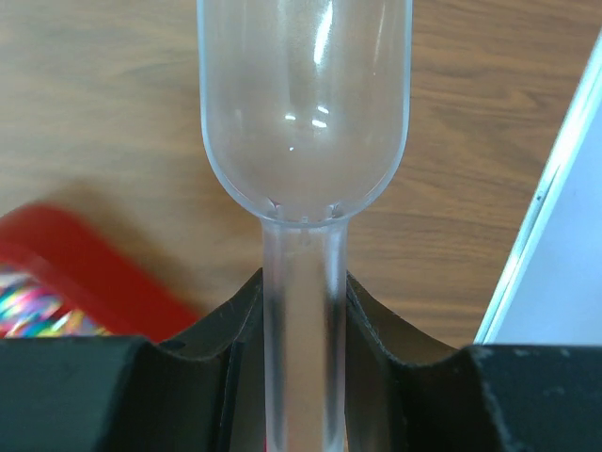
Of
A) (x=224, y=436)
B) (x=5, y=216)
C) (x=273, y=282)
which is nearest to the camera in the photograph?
(x=224, y=436)

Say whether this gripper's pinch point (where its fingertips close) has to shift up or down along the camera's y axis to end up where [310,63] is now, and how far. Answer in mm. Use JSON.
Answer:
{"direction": "up", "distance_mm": 81}

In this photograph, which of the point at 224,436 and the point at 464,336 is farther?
the point at 464,336

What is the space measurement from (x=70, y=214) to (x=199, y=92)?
8.9 centimetres

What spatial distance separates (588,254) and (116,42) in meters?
0.328

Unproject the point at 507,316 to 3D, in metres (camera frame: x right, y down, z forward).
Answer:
(0.159, 0.068, 0.294)

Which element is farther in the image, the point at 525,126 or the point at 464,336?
the point at 464,336

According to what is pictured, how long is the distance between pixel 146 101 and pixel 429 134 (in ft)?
0.495

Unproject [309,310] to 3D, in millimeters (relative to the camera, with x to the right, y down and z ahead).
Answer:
(0, 24, 112)

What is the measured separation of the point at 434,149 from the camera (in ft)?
0.706

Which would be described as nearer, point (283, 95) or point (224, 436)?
point (224, 436)

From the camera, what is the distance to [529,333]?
0.971 feet

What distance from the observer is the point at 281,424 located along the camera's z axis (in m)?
0.113

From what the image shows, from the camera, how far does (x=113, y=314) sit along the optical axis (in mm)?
158

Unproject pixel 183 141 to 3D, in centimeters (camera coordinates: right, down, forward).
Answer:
(-6.2, -4.5, 18.3)

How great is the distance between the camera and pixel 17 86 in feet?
0.524

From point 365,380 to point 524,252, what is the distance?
9.41 inches

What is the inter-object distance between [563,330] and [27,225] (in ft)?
1.150

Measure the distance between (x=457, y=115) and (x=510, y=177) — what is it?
2.31 inches

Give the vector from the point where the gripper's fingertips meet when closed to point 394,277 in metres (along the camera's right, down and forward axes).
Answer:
(0.058, 0.012, 0.092)

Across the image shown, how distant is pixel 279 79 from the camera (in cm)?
13.7

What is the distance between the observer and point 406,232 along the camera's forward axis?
23.2cm

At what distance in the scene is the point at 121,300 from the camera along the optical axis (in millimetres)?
169

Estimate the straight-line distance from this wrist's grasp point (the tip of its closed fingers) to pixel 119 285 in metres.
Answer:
0.092

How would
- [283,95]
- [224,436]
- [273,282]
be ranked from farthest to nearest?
[283,95] > [273,282] > [224,436]

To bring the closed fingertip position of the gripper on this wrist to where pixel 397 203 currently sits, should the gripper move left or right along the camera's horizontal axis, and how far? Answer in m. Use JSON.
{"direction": "right", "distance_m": 0.055}

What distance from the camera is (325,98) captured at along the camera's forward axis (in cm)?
14.1
